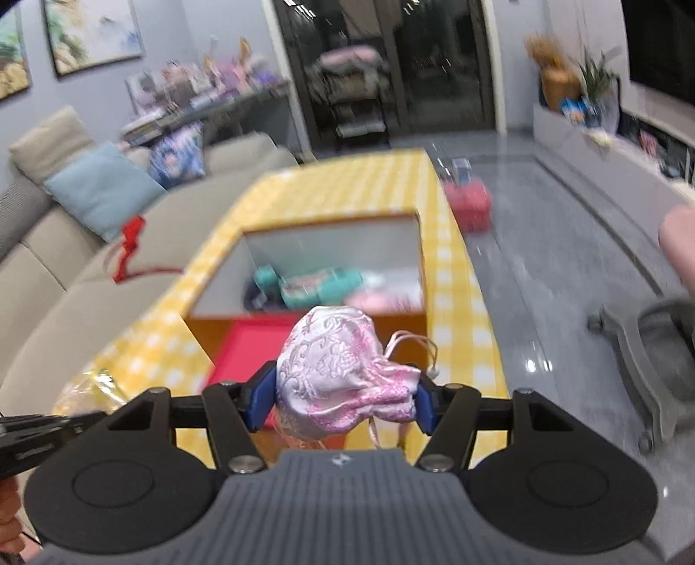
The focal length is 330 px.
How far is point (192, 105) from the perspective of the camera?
1.37m

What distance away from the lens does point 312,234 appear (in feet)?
1.63

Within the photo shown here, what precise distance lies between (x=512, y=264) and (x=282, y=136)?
2168 millimetres

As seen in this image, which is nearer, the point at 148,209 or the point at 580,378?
the point at 580,378

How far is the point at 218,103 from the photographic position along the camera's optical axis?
133.1 cm

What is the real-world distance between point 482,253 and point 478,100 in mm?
1947

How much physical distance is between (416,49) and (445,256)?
242.7 cm

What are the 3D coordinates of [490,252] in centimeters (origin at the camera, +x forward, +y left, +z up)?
(113.2, -55.4, 15.1)

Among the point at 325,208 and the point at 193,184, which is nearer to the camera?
the point at 325,208

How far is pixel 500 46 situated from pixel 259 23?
1.88 m

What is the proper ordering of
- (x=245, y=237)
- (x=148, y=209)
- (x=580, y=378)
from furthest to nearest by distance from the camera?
(x=148, y=209) > (x=580, y=378) > (x=245, y=237)

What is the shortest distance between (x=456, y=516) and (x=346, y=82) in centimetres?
261.6

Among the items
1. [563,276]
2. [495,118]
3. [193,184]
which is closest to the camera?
[563,276]

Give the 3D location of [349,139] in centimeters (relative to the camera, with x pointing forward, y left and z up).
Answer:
(240.8, -4.5, 122.7)

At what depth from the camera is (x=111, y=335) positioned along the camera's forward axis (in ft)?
1.84

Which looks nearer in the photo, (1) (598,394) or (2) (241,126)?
(1) (598,394)

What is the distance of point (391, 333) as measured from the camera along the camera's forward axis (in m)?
0.32

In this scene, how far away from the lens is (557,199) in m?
1.33

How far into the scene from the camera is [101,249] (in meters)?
1.01

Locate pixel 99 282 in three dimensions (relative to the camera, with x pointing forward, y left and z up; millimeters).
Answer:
(760, 716, 31)

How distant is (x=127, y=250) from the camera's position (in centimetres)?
82.8

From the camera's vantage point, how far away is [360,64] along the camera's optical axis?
6.195ft

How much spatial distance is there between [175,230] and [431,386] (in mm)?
980
